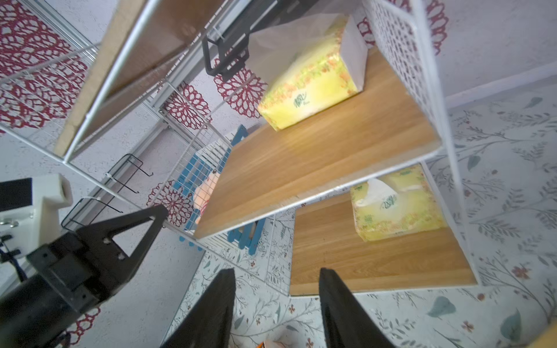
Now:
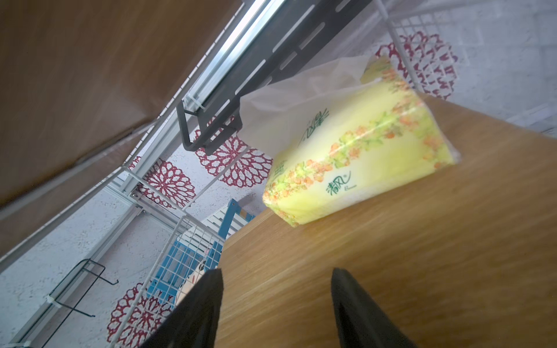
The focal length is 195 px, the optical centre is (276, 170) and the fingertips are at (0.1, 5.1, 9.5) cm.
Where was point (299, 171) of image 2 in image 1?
[279, 90]
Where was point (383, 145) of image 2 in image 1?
[321, 76]
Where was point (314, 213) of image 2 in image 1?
[287, 120]
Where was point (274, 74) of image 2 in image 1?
[282, 16]
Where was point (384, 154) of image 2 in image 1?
[322, 82]
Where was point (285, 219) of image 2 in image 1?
[271, 124]
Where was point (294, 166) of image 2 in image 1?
[276, 86]
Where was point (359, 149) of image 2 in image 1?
[309, 77]
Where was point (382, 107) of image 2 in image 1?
[324, 53]
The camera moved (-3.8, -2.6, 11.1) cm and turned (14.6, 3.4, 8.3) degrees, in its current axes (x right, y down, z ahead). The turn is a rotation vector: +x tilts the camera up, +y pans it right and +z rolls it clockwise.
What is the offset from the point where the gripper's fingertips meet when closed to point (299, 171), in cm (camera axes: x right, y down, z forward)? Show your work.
Same point in image 1: (279, 90)
Lens distortion: small
Without the rotation = (279, 90) rotated by (-14.6, -3.4, -8.3) degrees = (260, 145)
Shift in x = 260 − 299 = -39 px
Pixels from centre = 260 − 276 = -16 px
Depth = (focal length × move right − pixels from centre × move ahead) ÷ shift = (195 × (-3.8) − (-16) × 11.1) ÷ (-39) = (-741 − (-177.6)) ÷ (-39) = -563.4 ÷ (-39) = 14.4 cm
Right of the camera = (x − centre x) × depth ÷ focal length = (299 − 276) × 14.4 ÷ 195 = 1.7 cm
Down from the camera = (y − centre y) × depth ÷ focal length = (171 − 170) × 14.4 ÷ 195 = 0.1 cm
Offset = (right, down, depth) − fingertips = (1.7, 0.1, 14.4) − (0.1, 5.1, 9.5) = (1.6, -5.0, 4.9) cm
Would the fingertips close on that exact spot? no
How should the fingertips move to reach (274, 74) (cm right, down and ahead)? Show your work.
Same point in image 1: (282, 16)
Lens distortion: small, but non-square pixels can throw off triangulation
Depth ≈ 28.0 cm
Right of the camera ≈ -0.2 cm
Down from the camera ≈ -12.9 cm
Offset = (right, down, depth) − fingertips = (-0.2, -12.9, 28.0) − (0.1, 5.1, 9.5) = (-0.3, -18.0, 18.5) cm
Would the fingertips close on that exact spot? no
